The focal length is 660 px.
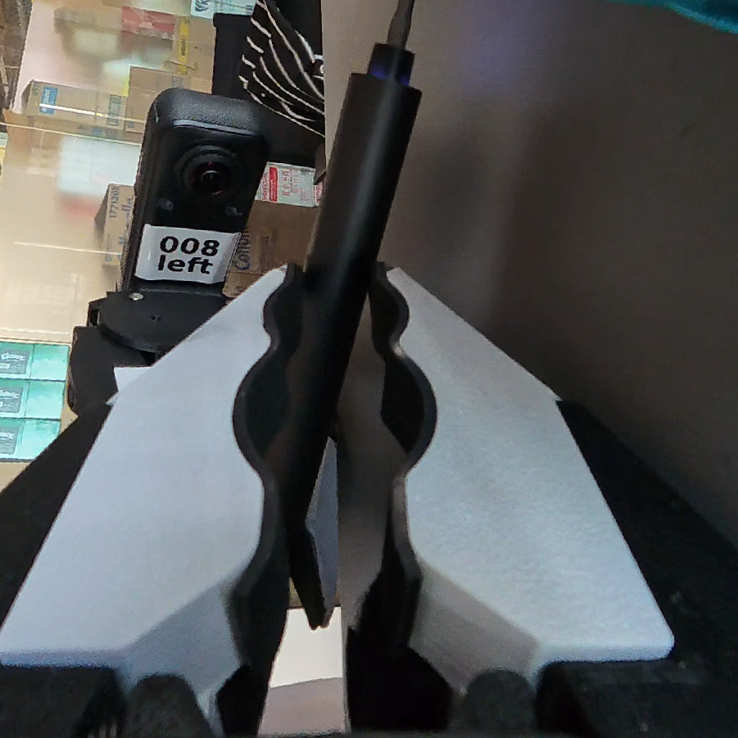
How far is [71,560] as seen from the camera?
0.072m

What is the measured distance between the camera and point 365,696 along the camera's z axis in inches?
7.13

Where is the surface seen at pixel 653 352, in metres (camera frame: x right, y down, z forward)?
(0.040, -0.003, 0.096)

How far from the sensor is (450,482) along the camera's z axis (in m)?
0.083

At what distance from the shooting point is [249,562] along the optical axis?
73 millimetres

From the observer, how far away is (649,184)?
9.8cm

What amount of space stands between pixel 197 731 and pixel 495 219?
11.2cm

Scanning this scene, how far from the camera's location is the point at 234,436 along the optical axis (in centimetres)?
9.0

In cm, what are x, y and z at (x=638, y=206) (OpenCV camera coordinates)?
(4.0, -2.5, 9.9)

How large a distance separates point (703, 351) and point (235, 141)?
0.187 m

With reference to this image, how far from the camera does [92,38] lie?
2.724 metres

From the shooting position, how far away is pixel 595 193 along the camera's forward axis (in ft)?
0.359

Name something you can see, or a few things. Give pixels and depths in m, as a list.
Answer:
- slim black screwdriver (363,207): 0.133 m
